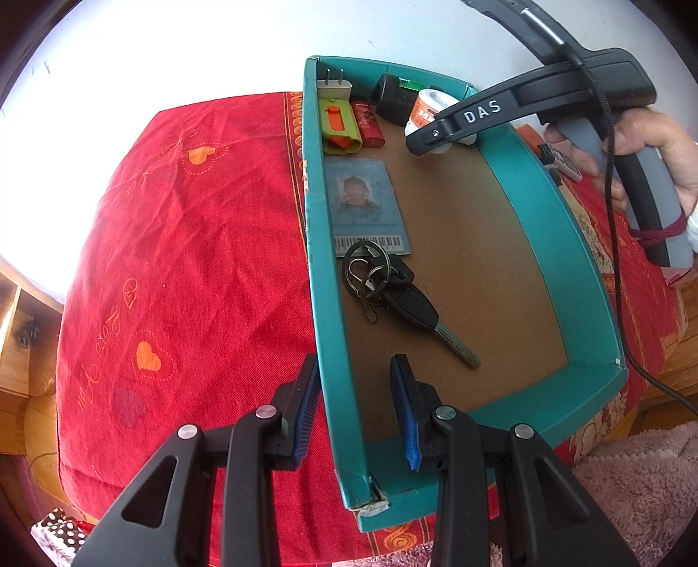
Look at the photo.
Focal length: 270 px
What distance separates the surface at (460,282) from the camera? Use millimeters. ~174 millimeters
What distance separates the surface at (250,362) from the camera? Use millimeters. ~140 millimeters
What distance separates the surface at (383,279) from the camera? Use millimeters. ~153 millimeters
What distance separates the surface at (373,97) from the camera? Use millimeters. ~236 millimeters
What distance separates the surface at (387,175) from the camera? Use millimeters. ~199 millimeters
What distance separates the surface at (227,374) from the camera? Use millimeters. ~133 millimeters
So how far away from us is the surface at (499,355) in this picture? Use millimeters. ~158 millimeters
